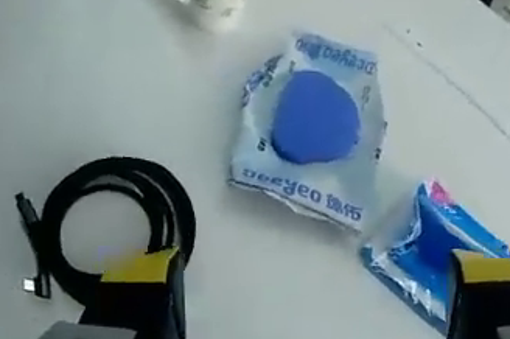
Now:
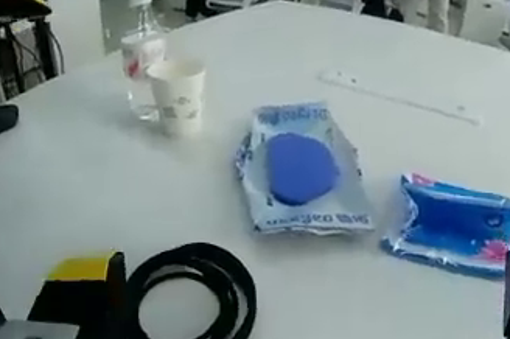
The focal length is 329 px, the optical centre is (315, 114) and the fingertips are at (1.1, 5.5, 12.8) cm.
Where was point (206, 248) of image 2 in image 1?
[161, 172]
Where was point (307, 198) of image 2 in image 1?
[306, 159]
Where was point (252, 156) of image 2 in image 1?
[269, 82]
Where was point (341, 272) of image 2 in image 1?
[304, 265]
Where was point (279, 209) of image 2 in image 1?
[267, 158]
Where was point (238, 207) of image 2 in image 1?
[225, 138]
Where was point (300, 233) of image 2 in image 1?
[274, 201]
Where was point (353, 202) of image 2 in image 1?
[355, 188]
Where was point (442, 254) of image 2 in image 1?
[422, 293]
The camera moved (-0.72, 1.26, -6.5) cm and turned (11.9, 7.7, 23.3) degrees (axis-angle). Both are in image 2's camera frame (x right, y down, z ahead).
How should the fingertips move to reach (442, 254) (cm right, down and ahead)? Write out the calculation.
In image 1: (422, 293)
Lens distortion: noticeable, but triangulation still works here
Corrected for the turn = (422, 293) rotated by (-11.9, -7.7, -23.3) degrees = (466, 323)
Shift in y = 323 − 254 = 69 px
Pixels from centre = 323 − 114 = 209 px
Depth = (focal length × move down − pixels from centre × move ahead) ÷ shift = (329 × 1.26 − 209 × (-6.5)) ÷ 69 = (414.54 − (-1358.5)) ÷ 69 = 1773.04 ÷ 69 = 25.7 cm
Right of the camera ≈ 11.3 cm
Down from the camera ≈ 12.4 cm
Offset = (right, down, depth) − fingertips = (11.3, 12.4, 25.7) − (1.1, 5.5, 12.8) = (10.2, 6.9, 12.9) cm
Between the fingers? no
